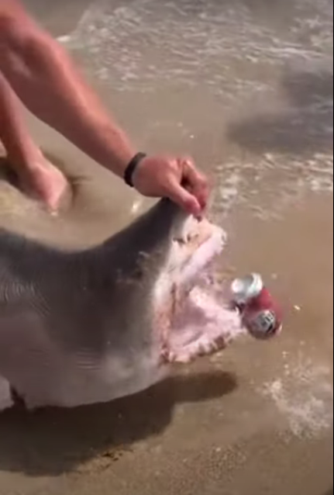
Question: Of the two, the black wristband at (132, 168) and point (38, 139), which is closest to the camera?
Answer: The black wristband at (132, 168)

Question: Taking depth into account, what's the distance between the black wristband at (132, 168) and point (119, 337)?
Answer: 0.9 feet

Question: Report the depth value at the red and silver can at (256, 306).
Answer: 9.5 feet

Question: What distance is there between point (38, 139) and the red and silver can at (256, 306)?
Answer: 1.8 feet

